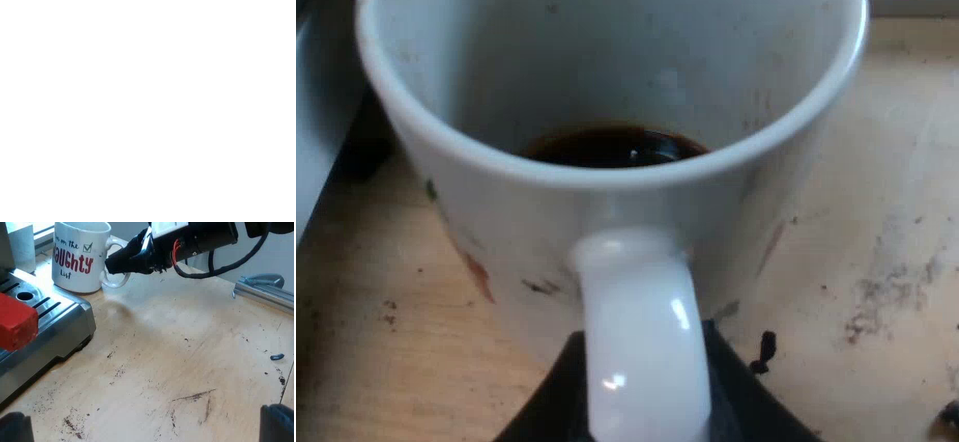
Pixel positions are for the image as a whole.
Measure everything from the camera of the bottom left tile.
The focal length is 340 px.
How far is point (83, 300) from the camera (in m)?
0.429
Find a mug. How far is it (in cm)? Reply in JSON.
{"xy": [76, 254], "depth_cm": 48.1}
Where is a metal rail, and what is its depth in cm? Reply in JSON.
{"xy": [276, 296], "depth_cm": 58.9}
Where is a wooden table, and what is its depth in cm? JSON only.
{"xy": [180, 366], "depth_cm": 44.6}
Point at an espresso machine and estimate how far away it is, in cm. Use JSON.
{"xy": [61, 322], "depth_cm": 38.8}
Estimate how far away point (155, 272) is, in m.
0.626
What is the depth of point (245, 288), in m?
0.604
